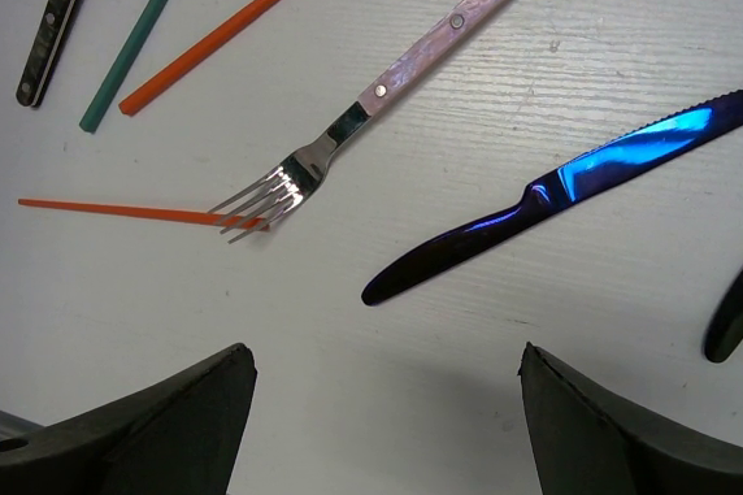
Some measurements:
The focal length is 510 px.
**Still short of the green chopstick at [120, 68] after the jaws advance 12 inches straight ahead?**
no

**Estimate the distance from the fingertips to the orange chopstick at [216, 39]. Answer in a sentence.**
Distance is 8.7 inches.

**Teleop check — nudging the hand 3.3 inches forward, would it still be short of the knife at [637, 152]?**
yes

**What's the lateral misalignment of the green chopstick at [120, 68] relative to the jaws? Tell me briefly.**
Just about 6.4 inches left.

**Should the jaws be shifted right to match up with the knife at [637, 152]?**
yes

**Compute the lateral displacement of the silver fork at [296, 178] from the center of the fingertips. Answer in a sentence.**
It's 2.1 inches left.

